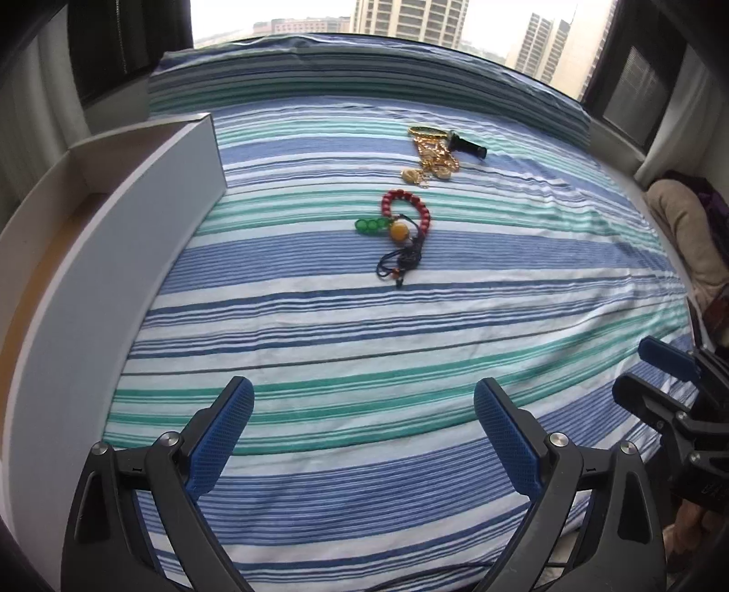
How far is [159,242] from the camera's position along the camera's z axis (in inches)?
7.70

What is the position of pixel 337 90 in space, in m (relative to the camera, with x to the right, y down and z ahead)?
(-0.050, -0.441, 0.467)

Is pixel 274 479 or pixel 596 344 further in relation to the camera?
pixel 596 344

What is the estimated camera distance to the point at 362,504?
0.15 metres

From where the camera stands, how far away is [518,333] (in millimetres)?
226

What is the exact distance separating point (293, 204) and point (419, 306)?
16.8 centimetres

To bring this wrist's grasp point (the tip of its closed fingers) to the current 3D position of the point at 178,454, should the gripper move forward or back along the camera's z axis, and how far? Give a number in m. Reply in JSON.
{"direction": "back", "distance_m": 0.070}

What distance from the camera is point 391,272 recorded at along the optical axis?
9.42 inches

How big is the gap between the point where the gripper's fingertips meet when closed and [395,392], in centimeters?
7.2

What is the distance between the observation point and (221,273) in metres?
0.23

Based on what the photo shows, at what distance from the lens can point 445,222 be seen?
288 mm

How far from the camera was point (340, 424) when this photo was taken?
17.5 centimetres

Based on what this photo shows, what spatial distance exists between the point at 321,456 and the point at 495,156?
19.54 inches

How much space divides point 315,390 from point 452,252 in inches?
7.17

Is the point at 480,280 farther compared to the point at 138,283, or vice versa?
the point at 480,280

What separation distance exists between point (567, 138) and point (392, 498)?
3.116 ft

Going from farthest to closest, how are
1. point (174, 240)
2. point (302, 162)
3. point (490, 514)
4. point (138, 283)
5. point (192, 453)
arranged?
1. point (302, 162)
2. point (174, 240)
3. point (138, 283)
4. point (490, 514)
5. point (192, 453)

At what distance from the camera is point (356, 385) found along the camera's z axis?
7.50 inches

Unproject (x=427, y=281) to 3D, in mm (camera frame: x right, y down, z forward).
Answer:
(58, -18, 244)

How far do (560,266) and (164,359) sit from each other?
1.385 feet

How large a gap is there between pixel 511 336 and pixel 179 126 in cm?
37.1

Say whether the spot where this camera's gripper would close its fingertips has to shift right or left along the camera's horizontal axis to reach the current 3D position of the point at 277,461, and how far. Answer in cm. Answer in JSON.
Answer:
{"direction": "left", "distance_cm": 5.5}

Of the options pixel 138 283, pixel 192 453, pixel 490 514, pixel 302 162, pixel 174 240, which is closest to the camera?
pixel 192 453

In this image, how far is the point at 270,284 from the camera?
0.737 feet

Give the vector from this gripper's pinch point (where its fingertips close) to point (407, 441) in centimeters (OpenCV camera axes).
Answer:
(3.1, 6.0, 4.2)

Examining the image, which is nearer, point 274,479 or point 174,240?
point 274,479

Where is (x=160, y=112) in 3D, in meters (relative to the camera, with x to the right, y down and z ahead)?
(-0.445, -0.418, 0.390)
